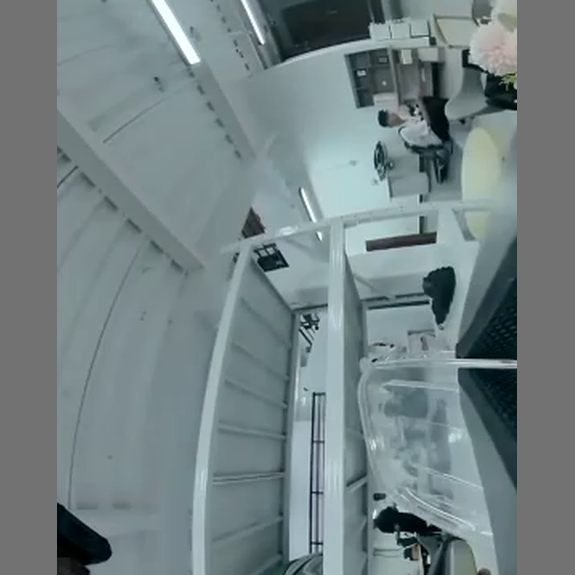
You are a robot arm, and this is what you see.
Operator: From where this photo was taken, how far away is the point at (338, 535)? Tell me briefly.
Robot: The point at (338, 535) sits about 0.35 m away.
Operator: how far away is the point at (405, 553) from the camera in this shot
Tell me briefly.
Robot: That's 2.49 m.
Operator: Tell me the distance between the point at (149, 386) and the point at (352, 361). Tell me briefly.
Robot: It comes to 1.48 m.
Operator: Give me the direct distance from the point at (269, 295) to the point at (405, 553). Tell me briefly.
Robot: Close to 5.71 m.
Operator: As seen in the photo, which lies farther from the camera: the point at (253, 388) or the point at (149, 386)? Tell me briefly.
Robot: The more distant is the point at (149, 386).
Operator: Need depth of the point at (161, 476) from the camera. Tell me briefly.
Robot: Approximately 1.22 m.
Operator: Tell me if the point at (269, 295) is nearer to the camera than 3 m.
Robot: yes
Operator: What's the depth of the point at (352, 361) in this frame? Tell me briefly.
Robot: Roughly 0.93 m.
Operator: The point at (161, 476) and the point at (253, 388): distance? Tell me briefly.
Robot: About 1.04 m, straight-line.
